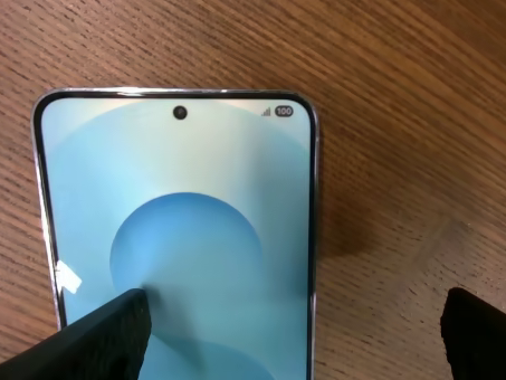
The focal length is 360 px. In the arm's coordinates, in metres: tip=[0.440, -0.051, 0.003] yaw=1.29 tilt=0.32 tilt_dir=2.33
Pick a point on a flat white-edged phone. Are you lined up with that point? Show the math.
Flat white-edged phone: pixel (175, 201)
Going straight down, the gripper lands at: (289, 290)
Gap right in the picture ≈ -0.030 m
Gap up in the picture ≈ 0.027 m
Picture right, in the arm's axes = (cos(yaw), sin(yaw)) = (cos(1.29), sin(1.29)) = (0.277, 0.961)
Picture up, in the arm's axes = (-sin(yaw), cos(yaw)) = (-0.961, 0.277)
Move = gap right × picture right + gap up × picture up = -0.030 × (0.277, 0.961) + 0.027 × (-0.961, 0.277) = (-0.034, -0.021) m
Goal = tip + move = (0.440, -0.051) + (-0.034, -0.021) = (0.406, -0.072) m
Distance to move = √((-0.034)² + (-0.021)²) = 0.040 m
Lined up (within 0.02 m)? 0.040 ≥ 0.02, so no
